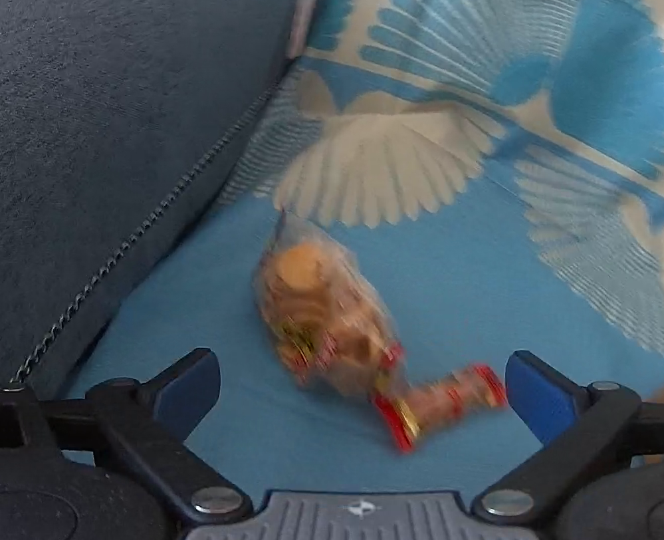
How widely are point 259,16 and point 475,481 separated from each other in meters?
0.289

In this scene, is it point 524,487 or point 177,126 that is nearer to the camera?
point 524,487

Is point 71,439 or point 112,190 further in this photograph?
point 112,190

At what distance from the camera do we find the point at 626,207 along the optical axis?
353 mm

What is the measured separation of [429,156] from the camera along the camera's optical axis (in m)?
0.324

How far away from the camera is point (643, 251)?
34.2 cm

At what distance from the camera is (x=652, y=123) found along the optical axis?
328 mm

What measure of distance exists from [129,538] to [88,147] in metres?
0.153

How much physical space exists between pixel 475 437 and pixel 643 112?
29.6 cm

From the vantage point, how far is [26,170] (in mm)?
138

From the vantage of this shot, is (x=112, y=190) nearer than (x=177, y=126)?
Yes

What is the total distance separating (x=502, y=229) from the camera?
0.324 m

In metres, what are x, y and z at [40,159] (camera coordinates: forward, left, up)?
(0.143, 0.099, 0.035)

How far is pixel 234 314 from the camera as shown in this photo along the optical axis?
246mm

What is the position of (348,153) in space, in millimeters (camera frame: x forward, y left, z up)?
(307, -10, 74)

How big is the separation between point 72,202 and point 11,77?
0.178 feet

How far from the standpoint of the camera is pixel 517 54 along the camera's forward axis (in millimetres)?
312
